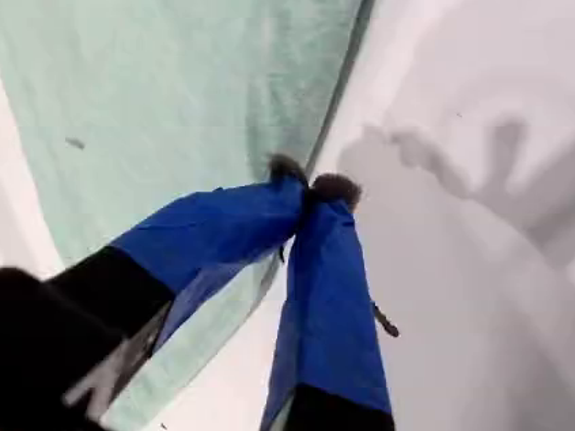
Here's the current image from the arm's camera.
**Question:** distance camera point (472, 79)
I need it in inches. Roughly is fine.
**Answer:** 7 inches

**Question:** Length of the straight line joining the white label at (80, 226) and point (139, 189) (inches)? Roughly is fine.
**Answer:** Not in the image

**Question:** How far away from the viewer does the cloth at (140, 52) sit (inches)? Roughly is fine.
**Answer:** 10 inches

